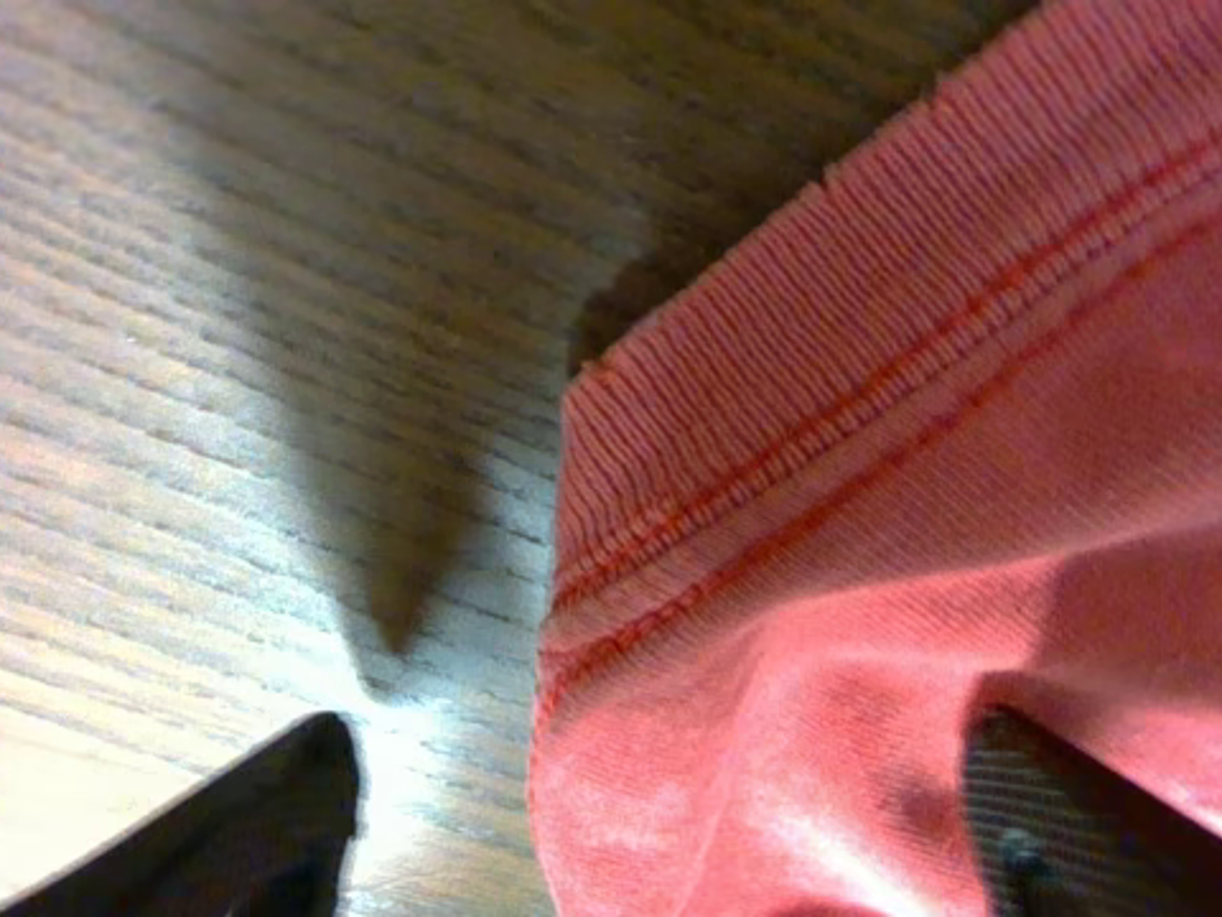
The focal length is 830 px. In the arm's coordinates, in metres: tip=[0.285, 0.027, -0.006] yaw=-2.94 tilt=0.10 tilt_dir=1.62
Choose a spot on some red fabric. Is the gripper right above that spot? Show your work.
Red fabric: pixel (1022, 449)
Where the gripper would land: (654, 752)
Gap right in the picture ~ 0.032 m
Gap up in the picture ~ 0.041 m
Picture right, in the arm's axes = (cos(yaw), sin(yaw)) = (cos(-2.94), sin(-2.94)) = (-0.980, -0.200)
Picture up, in the arm's axes = (-sin(yaw), cos(yaw)) = (0.200, -0.980)
Move = gap right * picture right + gap up * picture up = 0.032 * (-0.980, -0.200) + 0.041 * (0.200, -0.980) = (-0.023, -0.047) m
Target = tip + move = (0.285, 0.027) + (-0.023, -0.047) = (0.262, -0.020) m
Length of the move = sqrt((-0.023)**2 + (-0.047)**2) = 0.052 m
Lined up (within 0.02 m)? 0.052 >= 0.02, so no
